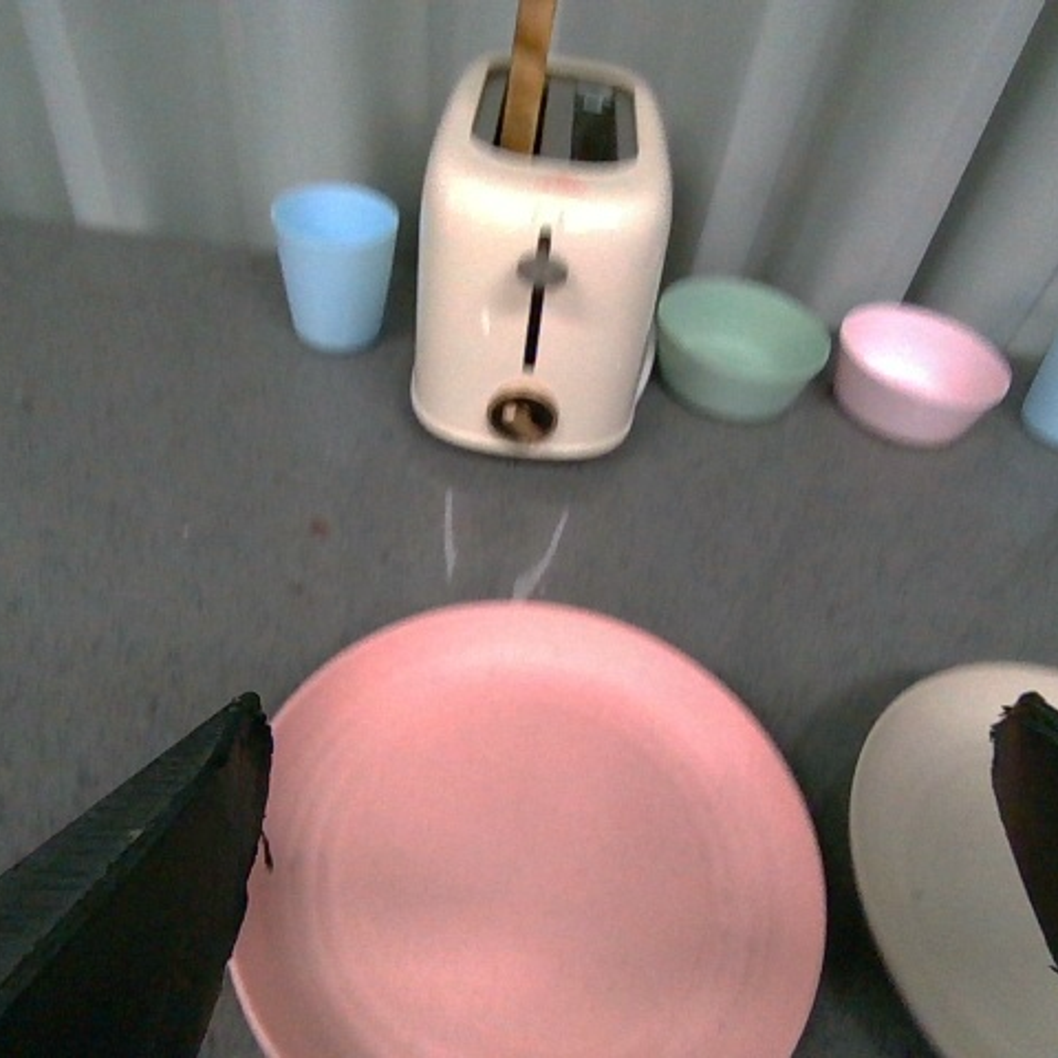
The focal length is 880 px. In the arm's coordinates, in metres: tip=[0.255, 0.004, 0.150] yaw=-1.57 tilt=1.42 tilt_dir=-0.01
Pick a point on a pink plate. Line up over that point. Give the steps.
Pink plate: at (527, 827)
Going straight down, the gripper lands: below the image
Offset right in the image ~ 0.014 m
Offset up in the image ~ 0.145 m
Image right, in the arm's axes = (cos(yaw), sin(yaw)) = (cos(-1.57), sin(-1.57)) = (0.001, -1.000)
Image up, in the arm's axes = (-sin(yaw), cos(yaw)) = (1.000, 0.001)
Move = offset right * image right + offset up * image up = 0.014 * (0.001, -1.000) + 0.145 * (1.000, 0.001) = (0.145, -0.014) m
Target = tip + move = (0.255, 0.004) + (0.145, -0.014) = (0.400, -0.010) m
Length of the move = sqrt(0.145**2 + (-0.014)**2) = 0.146 m
Lined up before the move (within 0.02 m)? 0.146 >= 0.02, so no
